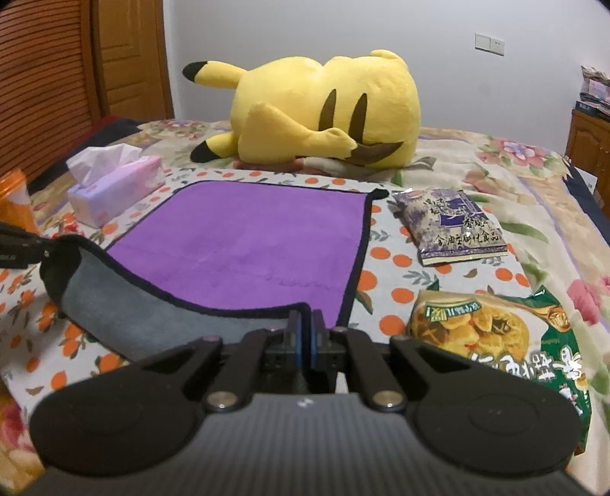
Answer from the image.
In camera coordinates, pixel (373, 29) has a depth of 112.4 cm.
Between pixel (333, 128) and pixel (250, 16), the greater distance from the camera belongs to pixel (250, 16).
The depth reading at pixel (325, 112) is 46.9 cm.
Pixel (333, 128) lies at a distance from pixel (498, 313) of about 38.2 cm.
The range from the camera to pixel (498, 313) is 15.9 cm.
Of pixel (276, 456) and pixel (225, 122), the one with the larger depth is pixel (225, 122).
